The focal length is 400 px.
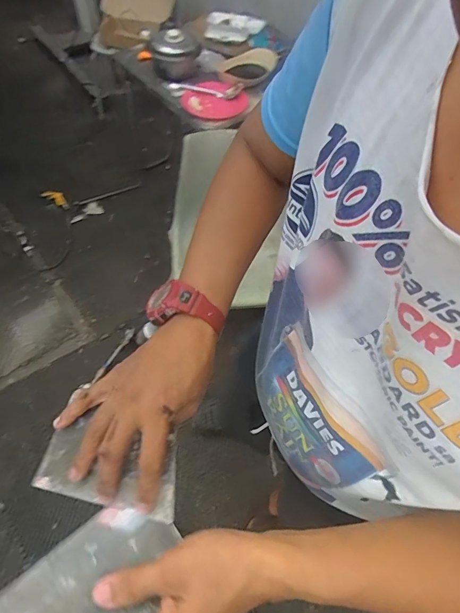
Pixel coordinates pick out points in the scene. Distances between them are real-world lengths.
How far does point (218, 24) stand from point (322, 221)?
71.06 inches

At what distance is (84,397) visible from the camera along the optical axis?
381 mm

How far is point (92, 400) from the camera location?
1.258ft

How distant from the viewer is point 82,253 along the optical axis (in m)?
1.893

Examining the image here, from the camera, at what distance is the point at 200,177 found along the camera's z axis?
54.85 inches

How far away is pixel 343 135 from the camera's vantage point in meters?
0.288

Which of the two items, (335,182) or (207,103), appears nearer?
(335,182)

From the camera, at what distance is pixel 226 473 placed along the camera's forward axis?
1352 mm

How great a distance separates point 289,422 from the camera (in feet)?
1.425

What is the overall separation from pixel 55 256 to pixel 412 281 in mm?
1899

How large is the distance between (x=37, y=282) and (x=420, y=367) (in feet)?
5.936

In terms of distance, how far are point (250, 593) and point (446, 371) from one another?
0.714 ft

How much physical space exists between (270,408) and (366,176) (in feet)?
0.983

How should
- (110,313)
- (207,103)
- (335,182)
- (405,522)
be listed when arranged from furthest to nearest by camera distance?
(110,313), (207,103), (405,522), (335,182)

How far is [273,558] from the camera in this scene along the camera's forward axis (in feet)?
1.002

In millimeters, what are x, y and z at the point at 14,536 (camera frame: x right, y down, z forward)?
(-680, 724, 1248)

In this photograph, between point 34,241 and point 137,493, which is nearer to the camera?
point 137,493

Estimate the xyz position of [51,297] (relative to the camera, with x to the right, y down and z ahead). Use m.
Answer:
(-0.773, -0.038, 1.719)

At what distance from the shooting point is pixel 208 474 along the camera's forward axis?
132.9cm

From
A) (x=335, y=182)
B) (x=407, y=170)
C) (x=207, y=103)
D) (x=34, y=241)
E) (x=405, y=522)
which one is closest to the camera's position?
(x=407, y=170)

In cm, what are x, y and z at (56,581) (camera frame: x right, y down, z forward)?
(-13.8, 21.9, 31.5)

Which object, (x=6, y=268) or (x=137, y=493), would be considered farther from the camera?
(x=6, y=268)

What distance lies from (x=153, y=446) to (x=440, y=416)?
22.5cm
